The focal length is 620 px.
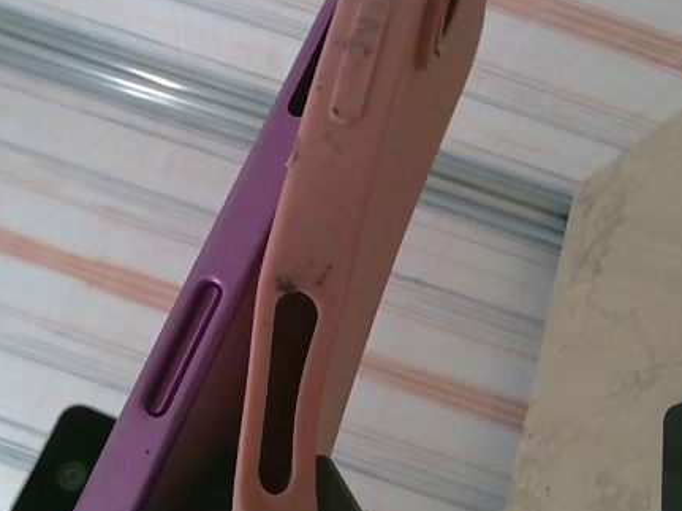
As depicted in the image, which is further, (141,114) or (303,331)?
(141,114)

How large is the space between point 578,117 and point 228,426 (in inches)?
25.41

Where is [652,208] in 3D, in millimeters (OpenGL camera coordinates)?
(279, 42, -595)

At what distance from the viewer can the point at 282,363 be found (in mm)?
73

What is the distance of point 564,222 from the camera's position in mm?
810

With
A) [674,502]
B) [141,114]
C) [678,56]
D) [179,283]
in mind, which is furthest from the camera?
[141,114]

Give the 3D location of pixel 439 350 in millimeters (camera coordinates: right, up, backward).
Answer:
(117, -115, -766)

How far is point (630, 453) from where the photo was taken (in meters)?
0.497

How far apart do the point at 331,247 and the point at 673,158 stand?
60.3cm

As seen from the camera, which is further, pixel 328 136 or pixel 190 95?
pixel 190 95

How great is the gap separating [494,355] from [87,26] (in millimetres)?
635

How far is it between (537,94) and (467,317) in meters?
0.276

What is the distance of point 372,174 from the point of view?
76 millimetres

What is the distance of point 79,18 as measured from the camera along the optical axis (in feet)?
2.368

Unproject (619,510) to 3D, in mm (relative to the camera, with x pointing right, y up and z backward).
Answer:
(209, -192, -485)

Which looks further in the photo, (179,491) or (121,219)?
(121,219)

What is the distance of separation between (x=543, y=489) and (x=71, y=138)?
0.665 metres

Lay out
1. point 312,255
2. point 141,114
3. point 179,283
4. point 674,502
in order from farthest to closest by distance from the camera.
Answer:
point 141,114 > point 179,283 > point 674,502 > point 312,255

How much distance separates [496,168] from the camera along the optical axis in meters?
0.791

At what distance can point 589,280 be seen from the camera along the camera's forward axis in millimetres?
665

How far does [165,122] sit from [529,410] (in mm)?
553

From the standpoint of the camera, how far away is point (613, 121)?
2.123 feet

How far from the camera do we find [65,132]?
2.495 ft
